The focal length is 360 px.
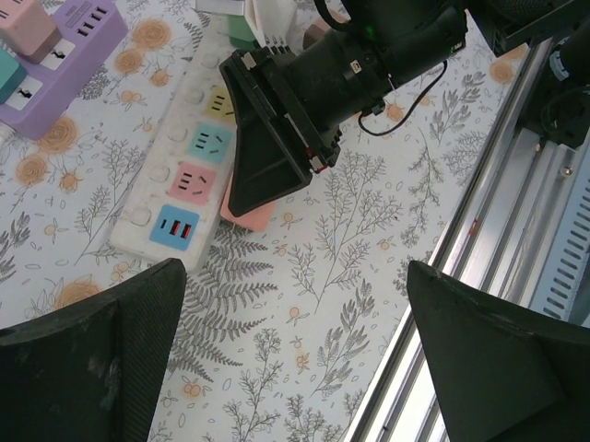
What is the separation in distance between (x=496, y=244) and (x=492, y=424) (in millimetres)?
314

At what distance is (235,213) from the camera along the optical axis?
297mm

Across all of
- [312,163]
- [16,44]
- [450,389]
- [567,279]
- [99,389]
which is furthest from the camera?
[567,279]

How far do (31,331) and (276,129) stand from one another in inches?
7.58

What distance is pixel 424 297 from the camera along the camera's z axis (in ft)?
0.424

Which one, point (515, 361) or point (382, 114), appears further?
point (382, 114)

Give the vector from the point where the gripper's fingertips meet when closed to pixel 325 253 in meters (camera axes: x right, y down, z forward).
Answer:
(0.031, 0.011, 0.193)

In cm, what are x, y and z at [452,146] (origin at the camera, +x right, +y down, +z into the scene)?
(17.0, -7.9, 38.0)

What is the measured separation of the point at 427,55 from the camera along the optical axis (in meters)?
0.218

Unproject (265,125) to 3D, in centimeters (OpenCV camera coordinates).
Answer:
(-1.7, -6.4, 24.1)

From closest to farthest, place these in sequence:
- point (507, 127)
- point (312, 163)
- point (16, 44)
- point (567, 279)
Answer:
point (312, 163)
point (16, 44)
point (567, 279)
point (507, 127)

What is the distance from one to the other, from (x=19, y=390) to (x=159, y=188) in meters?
0.271

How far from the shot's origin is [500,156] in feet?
1.257

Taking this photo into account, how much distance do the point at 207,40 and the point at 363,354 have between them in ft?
1.107

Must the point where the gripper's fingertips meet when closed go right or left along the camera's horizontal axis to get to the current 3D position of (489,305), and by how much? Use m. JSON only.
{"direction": "right", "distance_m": 0.051}

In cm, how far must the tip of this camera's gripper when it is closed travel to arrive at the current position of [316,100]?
13.3

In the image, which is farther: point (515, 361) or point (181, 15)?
point (181, 15)

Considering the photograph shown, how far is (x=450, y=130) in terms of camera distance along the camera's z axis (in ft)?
1.266

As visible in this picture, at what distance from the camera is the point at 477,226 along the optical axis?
1.182 ft

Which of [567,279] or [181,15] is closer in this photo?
[567,279]

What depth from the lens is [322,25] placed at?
1.229ft

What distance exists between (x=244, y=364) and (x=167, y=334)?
0.201 m

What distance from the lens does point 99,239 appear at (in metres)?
0.331

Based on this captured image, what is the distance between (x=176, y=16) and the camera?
40.0 centimetres

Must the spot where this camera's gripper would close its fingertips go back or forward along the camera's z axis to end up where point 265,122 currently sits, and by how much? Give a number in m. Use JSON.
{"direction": "forward", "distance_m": 0.090}

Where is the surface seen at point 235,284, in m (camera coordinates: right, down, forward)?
(-0.051, 0.058, 0.329)

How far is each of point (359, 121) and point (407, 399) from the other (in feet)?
0.863
